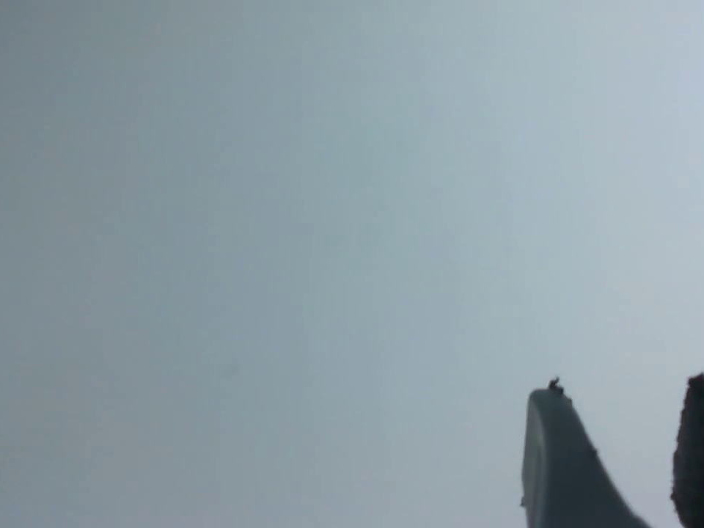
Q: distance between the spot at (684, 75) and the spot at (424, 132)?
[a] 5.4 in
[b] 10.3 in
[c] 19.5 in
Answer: [a]
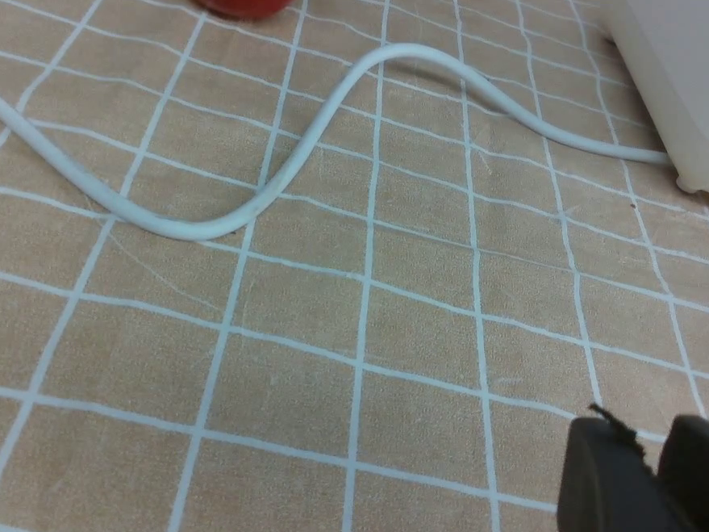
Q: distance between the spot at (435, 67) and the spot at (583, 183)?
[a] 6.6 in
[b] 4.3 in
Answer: [b]
